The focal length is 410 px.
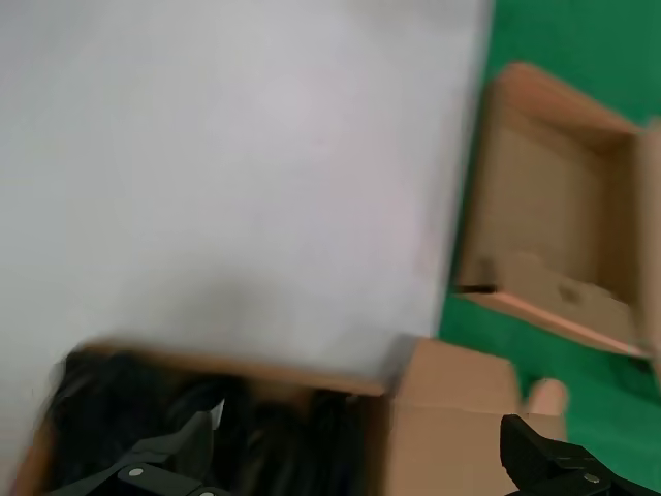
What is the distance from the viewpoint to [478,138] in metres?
0.424

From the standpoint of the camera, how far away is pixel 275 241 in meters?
0.320

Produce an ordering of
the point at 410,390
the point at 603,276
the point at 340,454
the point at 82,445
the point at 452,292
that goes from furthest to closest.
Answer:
the point at 603,276
the point at 452,292
the point at 410,390
the point at 340,454
the point at 82,445

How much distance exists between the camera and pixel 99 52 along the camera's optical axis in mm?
300

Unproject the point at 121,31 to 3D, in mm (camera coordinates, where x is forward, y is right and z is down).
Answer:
(309, -163, -170)

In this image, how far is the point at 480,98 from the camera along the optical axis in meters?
0.443

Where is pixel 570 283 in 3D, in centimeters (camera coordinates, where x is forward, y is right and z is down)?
(35.8, 21.2, 2.9)

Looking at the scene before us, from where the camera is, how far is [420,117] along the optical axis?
0.403m

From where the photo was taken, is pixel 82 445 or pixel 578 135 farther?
pixel 578 135

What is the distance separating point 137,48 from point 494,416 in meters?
0.419

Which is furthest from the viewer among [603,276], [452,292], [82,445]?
[603,276]

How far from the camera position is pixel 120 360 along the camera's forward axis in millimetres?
227

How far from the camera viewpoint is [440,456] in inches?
12.33

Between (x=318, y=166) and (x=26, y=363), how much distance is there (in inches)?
9.71

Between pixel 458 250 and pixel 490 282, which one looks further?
pixel 458 250

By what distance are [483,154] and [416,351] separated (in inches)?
8.26

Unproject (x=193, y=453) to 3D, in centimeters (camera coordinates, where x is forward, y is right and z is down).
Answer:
(10.8, -3.8, 5.5)

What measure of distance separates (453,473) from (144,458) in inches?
11.53

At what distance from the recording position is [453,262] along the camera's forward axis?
0.379 m

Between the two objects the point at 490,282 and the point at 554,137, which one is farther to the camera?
the point at 554,137

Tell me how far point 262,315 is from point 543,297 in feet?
0.756

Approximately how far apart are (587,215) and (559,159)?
73 millimetres

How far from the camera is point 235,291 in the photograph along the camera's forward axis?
0.979ft
